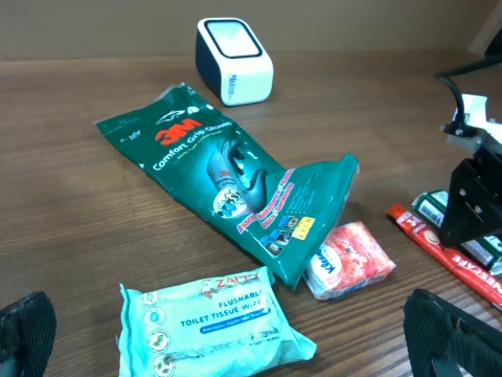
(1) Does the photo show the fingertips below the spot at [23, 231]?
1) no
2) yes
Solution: 2
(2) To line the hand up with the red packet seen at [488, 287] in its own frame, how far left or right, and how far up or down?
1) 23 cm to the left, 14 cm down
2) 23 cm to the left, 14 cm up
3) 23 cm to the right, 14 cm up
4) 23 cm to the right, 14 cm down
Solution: 4
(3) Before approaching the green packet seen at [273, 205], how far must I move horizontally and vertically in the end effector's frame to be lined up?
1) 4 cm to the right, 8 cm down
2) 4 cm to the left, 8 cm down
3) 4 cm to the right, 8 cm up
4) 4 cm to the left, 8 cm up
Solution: 1
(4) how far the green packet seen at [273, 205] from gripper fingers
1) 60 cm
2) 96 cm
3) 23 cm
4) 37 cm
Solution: 3
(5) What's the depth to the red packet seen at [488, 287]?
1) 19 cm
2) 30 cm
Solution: 2
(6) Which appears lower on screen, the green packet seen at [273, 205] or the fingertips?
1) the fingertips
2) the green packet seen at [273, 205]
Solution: 1
